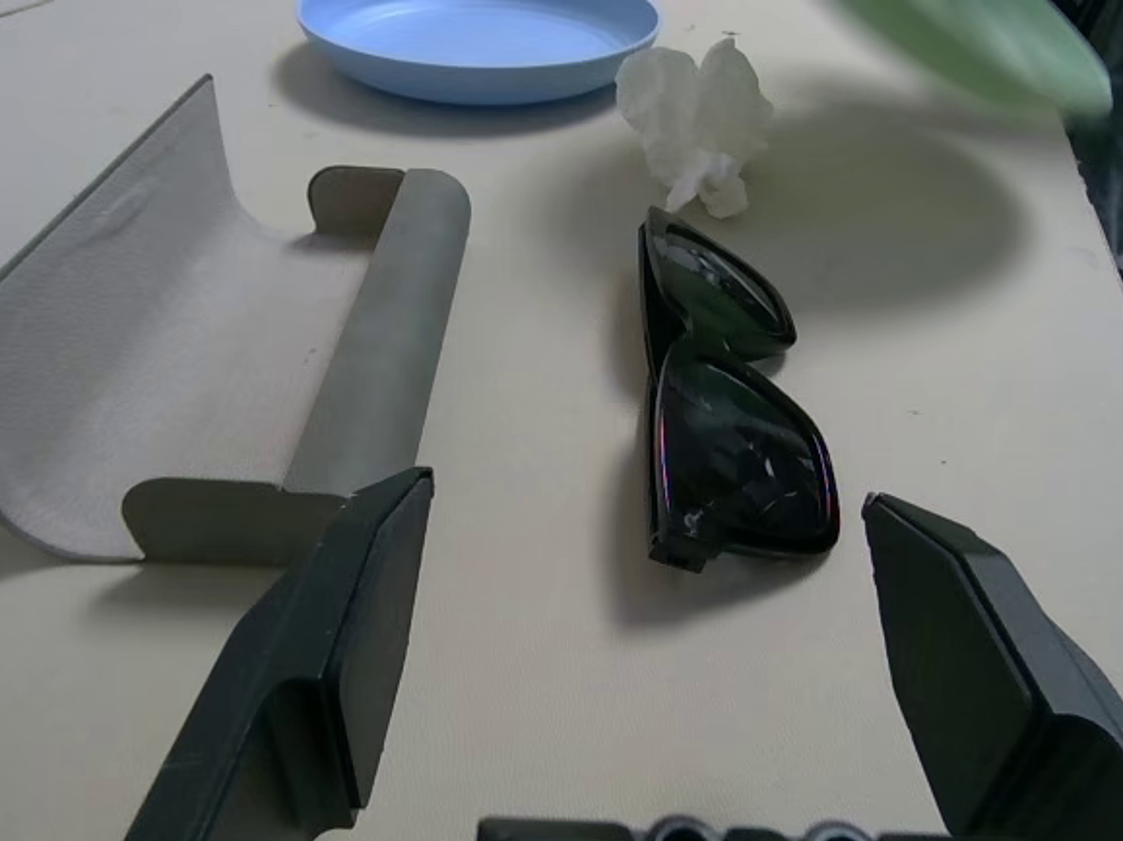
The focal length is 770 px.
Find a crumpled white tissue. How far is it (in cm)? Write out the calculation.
Location: (699, 119)
Endpoints: (644, 153), (765, 96)
Size in the image = sqrt((765 - 644)**2 + (153 - 96)**2) = 134 px
Physical size ~ 5.2 cm
Depth = focal length * physical size / size in the image = 770 * 5.2 / 134 = 29.9 cm
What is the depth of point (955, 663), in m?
0.095
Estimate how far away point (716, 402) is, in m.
0.196
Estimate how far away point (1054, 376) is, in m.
0.240
